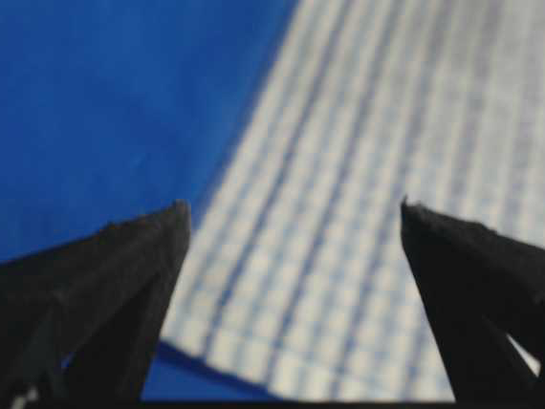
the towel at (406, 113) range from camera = 0.327 meters
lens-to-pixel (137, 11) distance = 0.355 meters
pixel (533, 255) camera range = 0.104 meters
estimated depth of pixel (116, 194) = 0.296 meters
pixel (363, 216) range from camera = 0.296 meters
